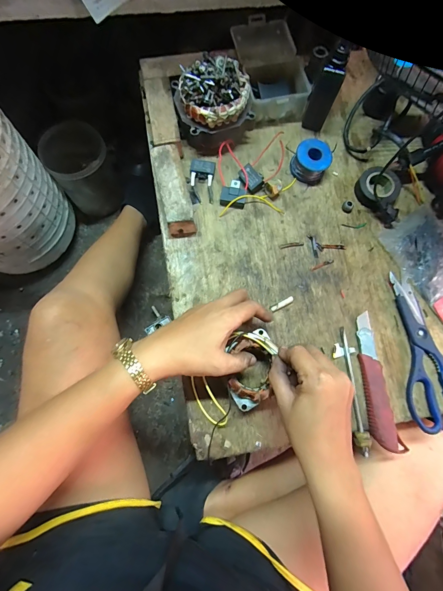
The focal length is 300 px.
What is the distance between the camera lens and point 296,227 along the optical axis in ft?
1.444

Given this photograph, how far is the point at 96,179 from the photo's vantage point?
71.9cm

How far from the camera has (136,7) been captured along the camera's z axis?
1.475 ft

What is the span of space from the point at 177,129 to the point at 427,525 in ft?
2.104

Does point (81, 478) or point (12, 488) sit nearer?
point (12, 488)

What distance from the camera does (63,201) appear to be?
66.6cm

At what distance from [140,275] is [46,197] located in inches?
10.46

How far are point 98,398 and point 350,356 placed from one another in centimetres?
31.1

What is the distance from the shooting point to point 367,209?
451 mm

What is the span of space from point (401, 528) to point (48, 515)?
0.435 m

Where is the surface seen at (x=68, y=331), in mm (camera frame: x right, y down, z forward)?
(-202, 48, 395)

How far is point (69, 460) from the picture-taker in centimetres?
27.3

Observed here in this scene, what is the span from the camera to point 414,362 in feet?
1.292

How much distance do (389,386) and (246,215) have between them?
30.3 centimetres

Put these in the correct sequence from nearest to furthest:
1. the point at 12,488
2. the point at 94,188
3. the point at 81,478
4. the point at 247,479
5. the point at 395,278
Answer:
1. the point at 12,488
2. the point at 81,478
3. the point at 395,278
4. the point at 247,479
5. the point at 94,188

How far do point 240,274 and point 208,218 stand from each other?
98 mm

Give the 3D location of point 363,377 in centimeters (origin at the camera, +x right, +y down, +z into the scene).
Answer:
(18.5, 10.6, 38.9)

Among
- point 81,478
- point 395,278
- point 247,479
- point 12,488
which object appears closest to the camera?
point 12,488

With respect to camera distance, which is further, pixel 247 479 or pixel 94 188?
pixel 94 188

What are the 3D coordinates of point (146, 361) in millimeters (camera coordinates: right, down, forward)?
(-72, 64, 290)

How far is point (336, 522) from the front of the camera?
256mm

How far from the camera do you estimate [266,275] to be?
0.423 m

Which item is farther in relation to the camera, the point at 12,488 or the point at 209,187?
the point at 209,187
